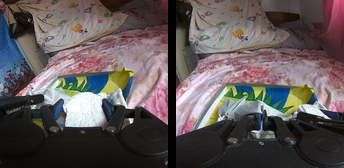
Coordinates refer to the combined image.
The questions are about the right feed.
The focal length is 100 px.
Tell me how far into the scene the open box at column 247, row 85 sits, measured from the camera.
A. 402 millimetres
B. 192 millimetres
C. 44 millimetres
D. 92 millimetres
A

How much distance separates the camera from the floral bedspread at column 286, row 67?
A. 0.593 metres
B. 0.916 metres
A

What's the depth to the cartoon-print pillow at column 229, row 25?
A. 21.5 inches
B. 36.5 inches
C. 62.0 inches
B

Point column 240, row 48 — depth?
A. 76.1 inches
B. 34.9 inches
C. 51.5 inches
B

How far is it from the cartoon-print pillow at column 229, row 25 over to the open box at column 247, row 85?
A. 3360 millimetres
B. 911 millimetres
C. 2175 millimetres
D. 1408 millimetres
B

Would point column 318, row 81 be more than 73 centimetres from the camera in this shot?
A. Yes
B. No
B

